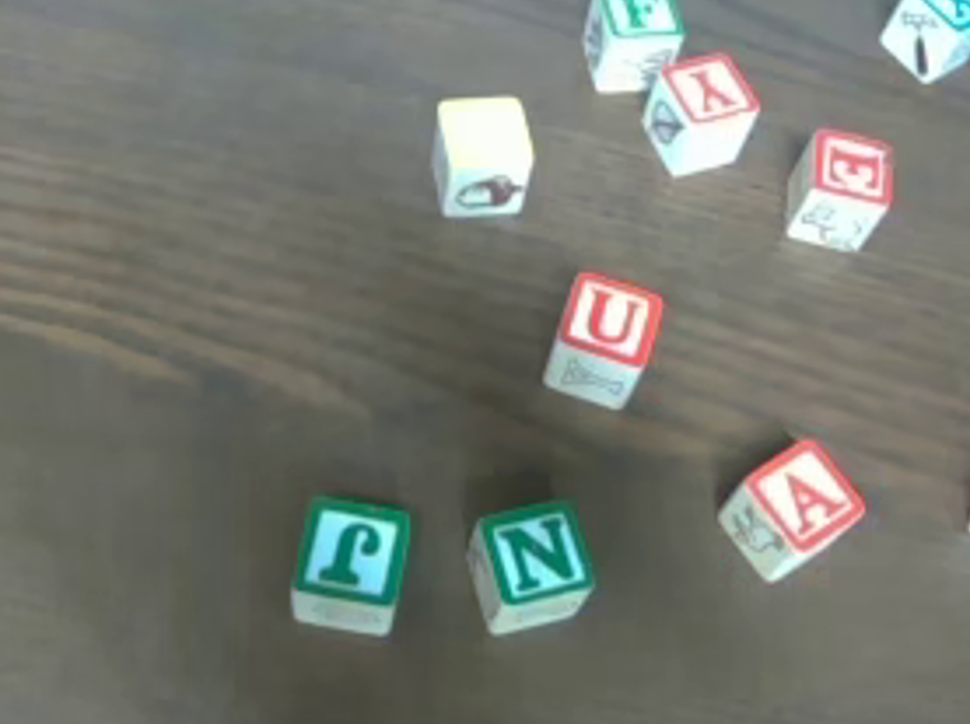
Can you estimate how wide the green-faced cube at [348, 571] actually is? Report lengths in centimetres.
roughly 2.9 centimetres
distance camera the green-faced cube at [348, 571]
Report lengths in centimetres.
roughly 32.8 centimetres
